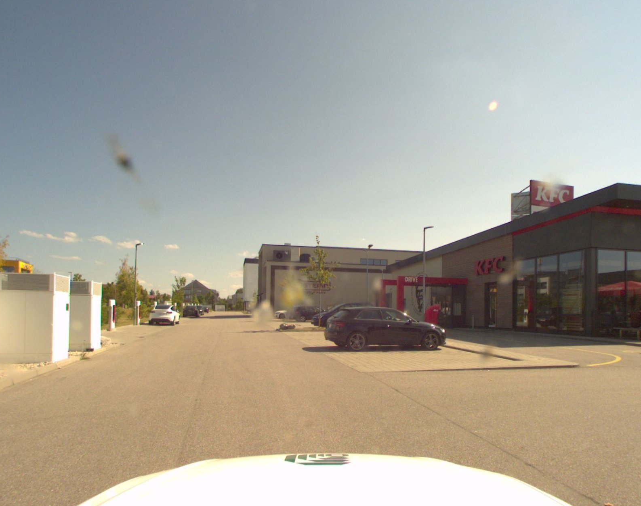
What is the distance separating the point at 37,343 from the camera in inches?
372

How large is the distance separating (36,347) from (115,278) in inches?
2427

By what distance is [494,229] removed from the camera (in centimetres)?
2473

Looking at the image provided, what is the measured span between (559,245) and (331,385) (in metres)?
18.0

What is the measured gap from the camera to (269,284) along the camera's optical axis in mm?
48486

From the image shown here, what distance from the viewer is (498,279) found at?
24.4 metres

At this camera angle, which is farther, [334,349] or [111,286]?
[111,286]

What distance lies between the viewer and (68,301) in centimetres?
1058

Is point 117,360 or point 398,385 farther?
point 117,360

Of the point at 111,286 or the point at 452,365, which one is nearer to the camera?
the point at 452,365

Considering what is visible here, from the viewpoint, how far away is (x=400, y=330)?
12665 millimetres

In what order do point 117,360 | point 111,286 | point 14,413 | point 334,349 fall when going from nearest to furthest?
point 14,413
point 117,360
point 334,349
point 111,286

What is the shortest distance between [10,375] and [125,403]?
3.91 meters

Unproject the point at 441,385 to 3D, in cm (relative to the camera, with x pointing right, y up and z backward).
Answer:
(222, -242, -700)

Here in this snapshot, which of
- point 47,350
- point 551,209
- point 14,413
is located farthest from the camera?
point 551,209

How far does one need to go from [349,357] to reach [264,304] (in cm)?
4164

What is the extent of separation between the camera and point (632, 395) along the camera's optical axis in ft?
21.4

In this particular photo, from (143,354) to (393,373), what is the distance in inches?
340

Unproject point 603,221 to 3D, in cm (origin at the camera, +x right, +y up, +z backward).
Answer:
(1299, 134, -1867)

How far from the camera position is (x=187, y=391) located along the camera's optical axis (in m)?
6.63

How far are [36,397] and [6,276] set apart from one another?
466 cm

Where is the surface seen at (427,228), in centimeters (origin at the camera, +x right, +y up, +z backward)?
(610, 128, -2293)

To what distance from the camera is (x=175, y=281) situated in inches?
2213
